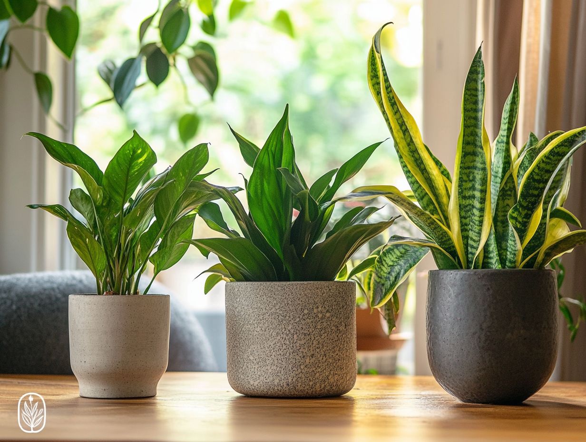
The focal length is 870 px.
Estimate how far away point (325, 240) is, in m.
1.157
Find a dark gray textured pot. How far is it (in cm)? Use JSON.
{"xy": [492, 332], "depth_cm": 109.0}
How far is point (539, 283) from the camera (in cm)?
110.3
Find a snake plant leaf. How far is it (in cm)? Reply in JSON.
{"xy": [472, 171], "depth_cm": 112.0}
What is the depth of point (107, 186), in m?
1.144
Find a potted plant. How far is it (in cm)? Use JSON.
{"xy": [288, 274], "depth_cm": 118.5}
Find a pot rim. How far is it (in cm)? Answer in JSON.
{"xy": [293, 283], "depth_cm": 114.5}
